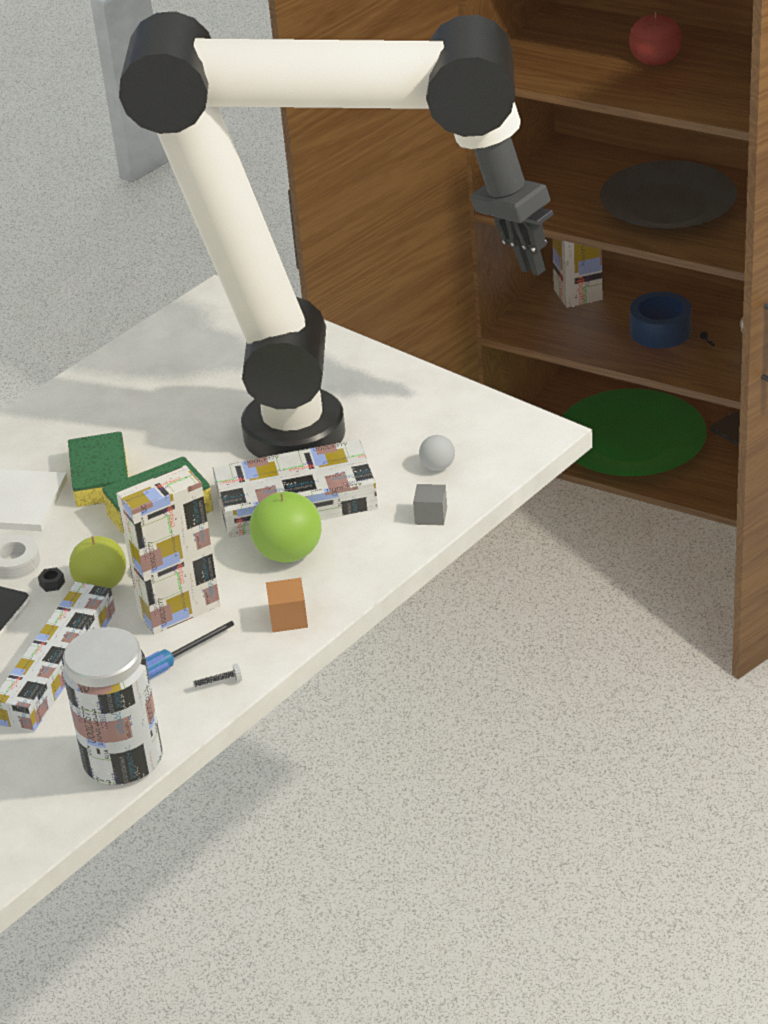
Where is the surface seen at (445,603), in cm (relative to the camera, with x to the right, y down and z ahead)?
(10.2, 15.1, 363.8)

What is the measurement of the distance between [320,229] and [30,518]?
0.969m

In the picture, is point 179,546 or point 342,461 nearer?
point 179,546

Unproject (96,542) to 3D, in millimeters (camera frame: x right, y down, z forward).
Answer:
(-321, 34, 2457)

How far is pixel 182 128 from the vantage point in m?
2.378

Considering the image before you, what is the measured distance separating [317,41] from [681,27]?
4.413 ft

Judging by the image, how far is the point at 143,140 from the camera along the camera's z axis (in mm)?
4820

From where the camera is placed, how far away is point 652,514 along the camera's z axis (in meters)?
3.785

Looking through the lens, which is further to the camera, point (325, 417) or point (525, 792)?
point (525, 792)

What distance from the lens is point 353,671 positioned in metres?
3.522

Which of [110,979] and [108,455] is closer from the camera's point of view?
[108,455]

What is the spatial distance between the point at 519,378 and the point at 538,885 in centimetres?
114.5

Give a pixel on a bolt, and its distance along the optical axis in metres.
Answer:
(220,676), 2.334 metres

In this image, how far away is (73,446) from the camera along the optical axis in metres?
2.657

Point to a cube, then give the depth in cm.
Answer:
(286,605), 238.3 cm

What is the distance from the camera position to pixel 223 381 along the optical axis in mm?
2797

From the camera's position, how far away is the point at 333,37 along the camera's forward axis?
3.238 m

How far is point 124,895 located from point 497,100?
4.521ft

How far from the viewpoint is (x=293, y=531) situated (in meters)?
2.450
